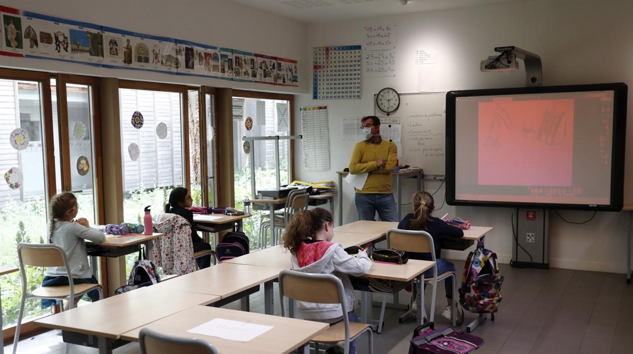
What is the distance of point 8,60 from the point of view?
3.81m

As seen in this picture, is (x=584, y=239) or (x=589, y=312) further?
(x=584, y=239)

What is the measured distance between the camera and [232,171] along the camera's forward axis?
20.3 ft

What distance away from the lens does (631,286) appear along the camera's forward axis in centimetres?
534

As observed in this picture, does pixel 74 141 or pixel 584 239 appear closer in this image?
pixel 74 141

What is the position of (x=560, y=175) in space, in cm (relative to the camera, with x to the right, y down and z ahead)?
(255, -2, 584)

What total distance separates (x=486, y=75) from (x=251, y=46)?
2.65 metres

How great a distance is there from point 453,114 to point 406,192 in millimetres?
1161

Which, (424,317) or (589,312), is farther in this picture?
(589,312)

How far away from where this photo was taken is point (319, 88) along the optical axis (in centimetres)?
729

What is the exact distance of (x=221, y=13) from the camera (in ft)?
19.0

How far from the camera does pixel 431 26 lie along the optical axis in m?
6.52

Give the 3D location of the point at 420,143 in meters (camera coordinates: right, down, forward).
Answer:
(1.24, -0.40, 6.66)

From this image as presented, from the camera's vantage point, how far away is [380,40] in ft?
22.4

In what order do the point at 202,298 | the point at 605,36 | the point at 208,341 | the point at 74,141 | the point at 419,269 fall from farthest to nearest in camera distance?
the point at 605,36 > the point at 74,141 > the point at 419,269 > the point at 202,298 > the point at 208,341

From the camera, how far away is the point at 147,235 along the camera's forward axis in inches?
171

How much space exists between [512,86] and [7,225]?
508cm

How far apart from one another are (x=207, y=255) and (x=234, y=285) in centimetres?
213

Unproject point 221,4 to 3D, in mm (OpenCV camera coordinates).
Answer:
(-986, -1785, 5777)

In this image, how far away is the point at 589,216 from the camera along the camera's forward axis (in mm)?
5965

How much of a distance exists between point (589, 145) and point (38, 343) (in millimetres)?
5289

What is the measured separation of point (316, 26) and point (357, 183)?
234 cm

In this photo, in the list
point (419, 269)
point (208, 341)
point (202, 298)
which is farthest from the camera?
point (419, 269)
